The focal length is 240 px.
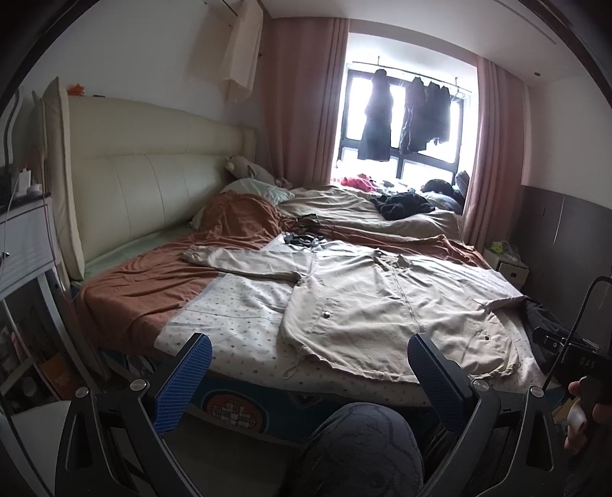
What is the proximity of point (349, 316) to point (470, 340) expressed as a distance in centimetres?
33.2

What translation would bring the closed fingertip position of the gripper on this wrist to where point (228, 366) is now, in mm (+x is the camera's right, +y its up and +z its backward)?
(-129, -133, -212)

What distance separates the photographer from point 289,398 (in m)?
0.38

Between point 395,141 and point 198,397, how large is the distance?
2876mm

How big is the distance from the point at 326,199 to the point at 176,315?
137.2cm

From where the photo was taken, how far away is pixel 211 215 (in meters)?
1.05

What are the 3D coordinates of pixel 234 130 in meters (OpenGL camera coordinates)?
(-0.539, 1.000, -1.484)

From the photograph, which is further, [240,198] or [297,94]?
[297,94]

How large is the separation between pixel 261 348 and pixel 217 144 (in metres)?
1.38

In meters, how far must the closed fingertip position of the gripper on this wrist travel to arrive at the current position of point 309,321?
0.35

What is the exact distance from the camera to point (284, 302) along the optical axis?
1.788 ft

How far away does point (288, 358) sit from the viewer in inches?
14.39

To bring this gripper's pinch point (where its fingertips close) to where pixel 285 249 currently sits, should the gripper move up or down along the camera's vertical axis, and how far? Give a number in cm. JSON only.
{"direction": "up", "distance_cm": 9.2}

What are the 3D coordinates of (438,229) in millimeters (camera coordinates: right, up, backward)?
(831, 217, -1302)

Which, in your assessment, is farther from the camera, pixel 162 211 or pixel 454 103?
pixel 454 103

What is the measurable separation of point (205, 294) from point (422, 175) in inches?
110.04

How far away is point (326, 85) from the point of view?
1454 mm

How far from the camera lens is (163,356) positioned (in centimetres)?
34.7

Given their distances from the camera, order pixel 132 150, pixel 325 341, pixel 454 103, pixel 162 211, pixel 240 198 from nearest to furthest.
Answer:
pixel 325 341 < pixel 132 150 < pixel 162 211 < pixel 240 198 < pixel 454 103

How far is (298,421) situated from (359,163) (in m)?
2.62

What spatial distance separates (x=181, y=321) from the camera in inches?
15.45

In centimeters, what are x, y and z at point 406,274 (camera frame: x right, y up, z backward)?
(38.6, -3.9, -84.8)

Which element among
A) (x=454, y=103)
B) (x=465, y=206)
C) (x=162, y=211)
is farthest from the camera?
(x=454, y=103)

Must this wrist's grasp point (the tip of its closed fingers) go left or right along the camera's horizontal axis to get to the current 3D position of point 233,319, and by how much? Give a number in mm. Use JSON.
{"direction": "left", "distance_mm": 146}

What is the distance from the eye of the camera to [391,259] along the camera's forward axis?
982 mm

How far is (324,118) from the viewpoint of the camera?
1.58 metres
